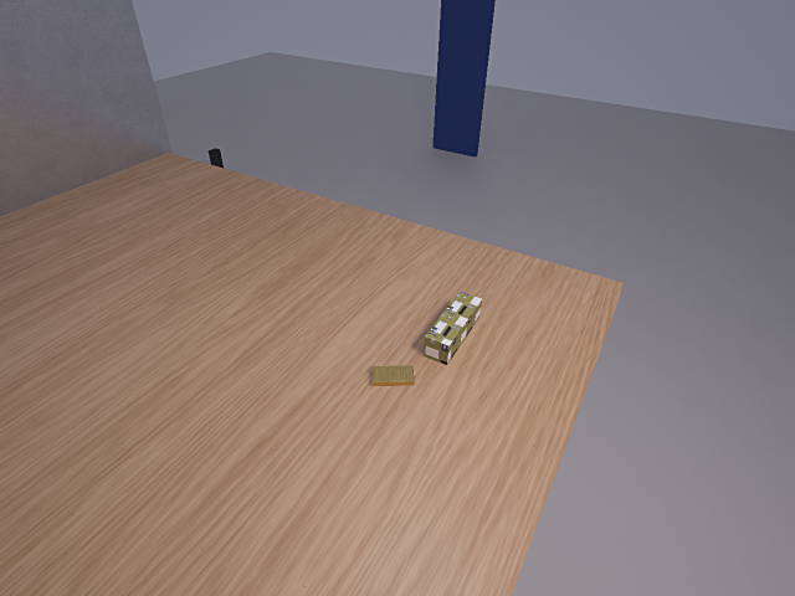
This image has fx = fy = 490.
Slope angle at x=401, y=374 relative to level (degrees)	1°
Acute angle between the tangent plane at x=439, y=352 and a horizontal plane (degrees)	90°
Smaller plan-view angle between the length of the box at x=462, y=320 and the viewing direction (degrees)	29°
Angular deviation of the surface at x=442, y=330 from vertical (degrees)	90°
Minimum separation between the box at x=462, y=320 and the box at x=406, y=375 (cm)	3.1 centimeters
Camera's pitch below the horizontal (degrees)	37°
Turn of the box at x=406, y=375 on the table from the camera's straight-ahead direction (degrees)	87°
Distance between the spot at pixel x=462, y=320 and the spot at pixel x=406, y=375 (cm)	11.7 centimeters
